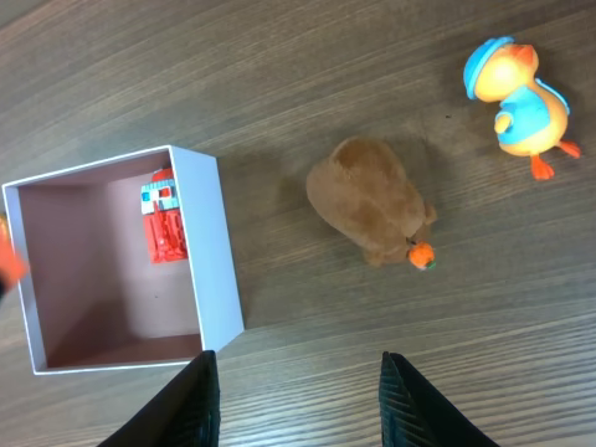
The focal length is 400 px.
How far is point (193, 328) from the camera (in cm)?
44.9
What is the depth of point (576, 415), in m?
0.363
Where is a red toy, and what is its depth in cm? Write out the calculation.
Location: (167, 248)
Edges: (154, 173), (169, 261)
Size in pixels = sqrt((169 - 154)^2 + (261 - 173)^2) = 89 px
Real size: about 8.9 cm
Distance from the camera = focal length * real size / size in pixels = 400 * 8.9 / 89 = 40.0 cm
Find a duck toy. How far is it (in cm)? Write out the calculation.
Location: (532, 119)
Edges: (483, 45), (549, 148)
Size in pixels = sqrt((549 - 483)^2 + (148 - 45)^2) = 122 px
Real size: about 10.0 cm
Distance from the camera = focal length * real size / size in pixels = 400 * 10.0 / 122 = 32.8 cm
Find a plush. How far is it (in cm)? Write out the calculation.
Location: (365, 199)
Edges: (331, 154), (430, 266)
Size in pixels = sqrt((430 - 331)^2 + (266 - 154)^2) = 149 px
Real size: about 12.7 cm
Distance from the camera = focal length * real size / size in pixels = 400 * 12.7 / 149 = 34.1 cm
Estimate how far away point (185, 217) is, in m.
0.348
